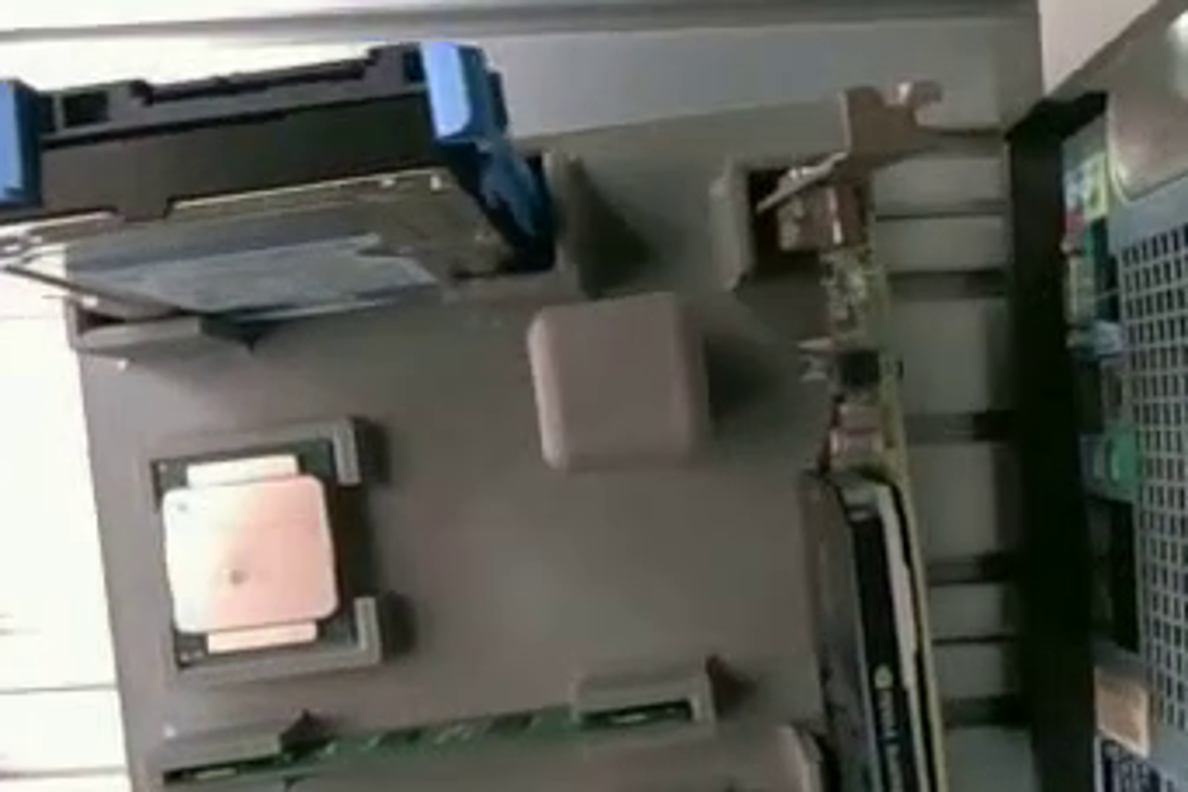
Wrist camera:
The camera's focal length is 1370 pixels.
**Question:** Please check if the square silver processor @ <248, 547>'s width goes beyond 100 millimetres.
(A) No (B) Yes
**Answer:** A

